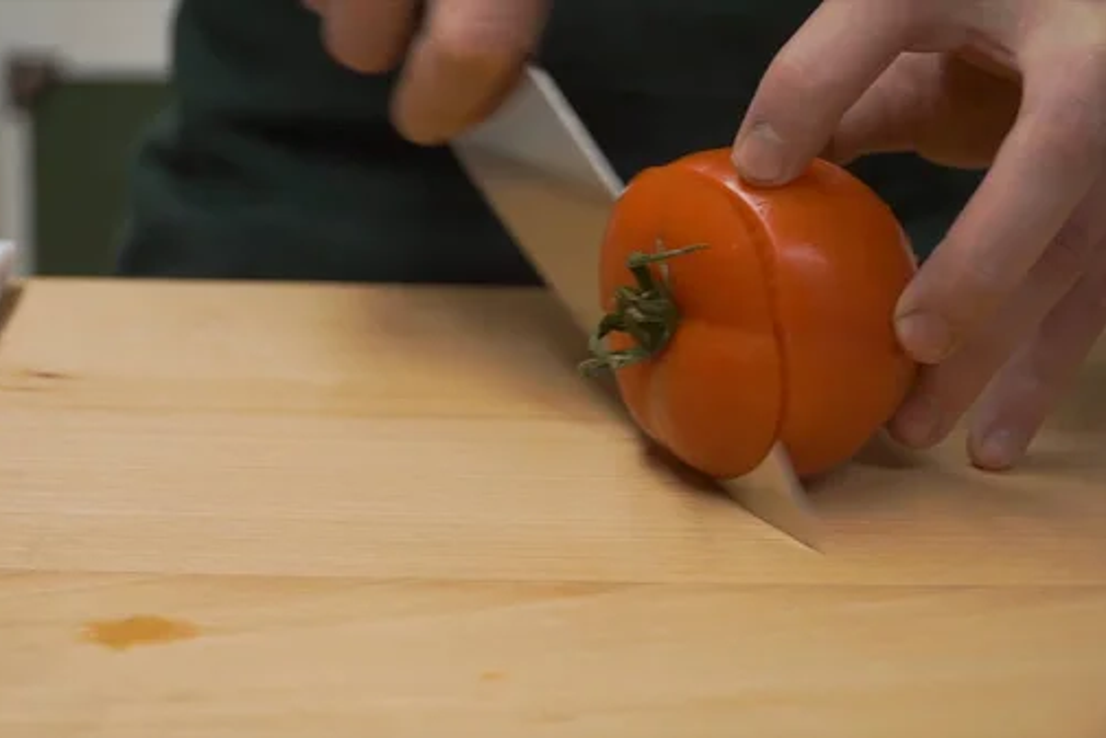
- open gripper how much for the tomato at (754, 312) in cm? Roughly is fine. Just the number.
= 8
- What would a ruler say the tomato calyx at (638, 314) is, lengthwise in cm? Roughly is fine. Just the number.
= 4
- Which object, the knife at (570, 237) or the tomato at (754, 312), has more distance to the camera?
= knife
